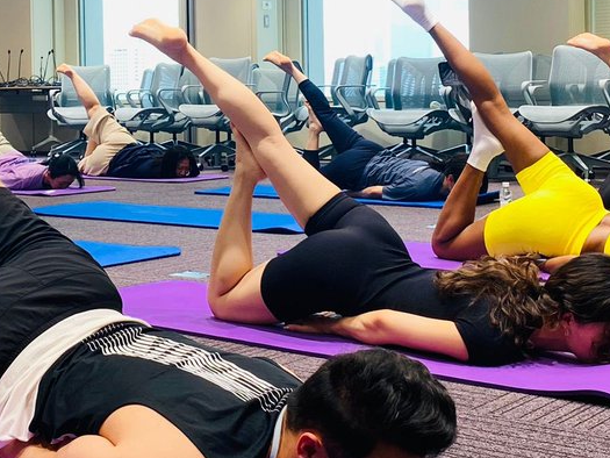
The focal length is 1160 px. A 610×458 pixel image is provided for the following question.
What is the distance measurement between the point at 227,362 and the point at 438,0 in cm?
969

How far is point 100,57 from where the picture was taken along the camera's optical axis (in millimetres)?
14071

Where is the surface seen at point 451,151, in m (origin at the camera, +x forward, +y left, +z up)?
(9.53, -1.19, 0.63)

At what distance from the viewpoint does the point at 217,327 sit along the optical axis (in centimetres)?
345

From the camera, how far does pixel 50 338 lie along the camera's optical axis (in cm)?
199

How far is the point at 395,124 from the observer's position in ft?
30.3

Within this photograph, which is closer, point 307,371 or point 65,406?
point 65,406

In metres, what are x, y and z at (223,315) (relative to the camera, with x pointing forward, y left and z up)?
(3.45, 0.24, -0.25)

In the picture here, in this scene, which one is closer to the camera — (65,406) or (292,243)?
(65,406)

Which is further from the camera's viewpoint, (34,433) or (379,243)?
(379,243)

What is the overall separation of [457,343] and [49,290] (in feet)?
4.05

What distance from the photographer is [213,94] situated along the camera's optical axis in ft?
10.5

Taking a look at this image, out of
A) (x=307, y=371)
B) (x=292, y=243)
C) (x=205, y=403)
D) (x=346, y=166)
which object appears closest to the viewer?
(x=205, y=403)

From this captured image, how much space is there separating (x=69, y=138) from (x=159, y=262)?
867 cm

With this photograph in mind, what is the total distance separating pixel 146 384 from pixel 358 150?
5.23 m

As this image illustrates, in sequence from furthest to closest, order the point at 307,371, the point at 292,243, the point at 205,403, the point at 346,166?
the point at 346,166, the point at 292,243, the point at 307,371, the point at 205,403

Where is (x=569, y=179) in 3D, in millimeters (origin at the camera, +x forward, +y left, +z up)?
(3850, -857, 165)

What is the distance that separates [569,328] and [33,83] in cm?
1025

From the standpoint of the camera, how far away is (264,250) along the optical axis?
5.30 m

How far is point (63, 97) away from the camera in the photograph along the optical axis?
12.2 m

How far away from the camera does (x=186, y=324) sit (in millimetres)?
3490

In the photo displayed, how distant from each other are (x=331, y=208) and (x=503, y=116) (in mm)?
998

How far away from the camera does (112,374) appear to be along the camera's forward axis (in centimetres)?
191
